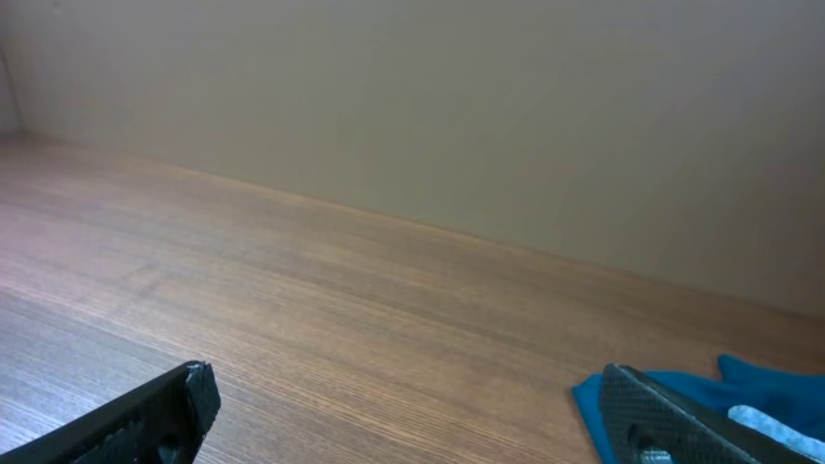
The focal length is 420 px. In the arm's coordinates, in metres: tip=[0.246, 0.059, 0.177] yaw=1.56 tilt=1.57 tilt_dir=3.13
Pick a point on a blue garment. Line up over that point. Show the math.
Blue garment: pixel (783, 393)
Where the gripper would land: below the picture
Offset right in the picture ≈ 0.357 m
Offset up in the picture ≈ 0.207 m
Picture right, in the arm's axes = (cos(yaw), sin(yaw)) = (cos(1.56), sin(1.56)) = (0.011, 1.000)
Picture up, in the arm's axes = (-sin(yaw), cos(yaw)) = (-1.000, 0.011)
Move = offset right * picture right + offset up * picture up = 0.357 * (0.011, 1.000) + 0.207 * (-1.000, 0.011) = (-0.203, 0.359) m
Target = tip + move = (0.246, 0.059) + (-0.203, 0.359) = (0.043, 0.418) m
Length of the move = sqrt((-0.203)^2 + 0.359^2) = 0.412 m
Lined up already (within 0.02 m)? 0.412 >= 0.02, so no
